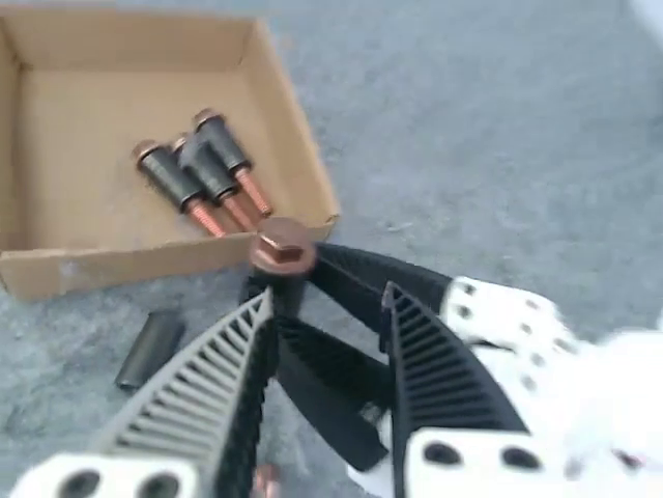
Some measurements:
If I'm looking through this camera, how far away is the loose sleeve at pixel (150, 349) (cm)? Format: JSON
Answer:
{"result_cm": 19.7}
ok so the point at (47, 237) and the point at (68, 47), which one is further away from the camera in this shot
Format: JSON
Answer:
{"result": "point at (68, 47)"}
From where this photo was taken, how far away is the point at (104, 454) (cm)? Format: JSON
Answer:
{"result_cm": 7.6}
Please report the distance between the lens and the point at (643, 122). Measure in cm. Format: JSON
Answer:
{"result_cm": 41.7}
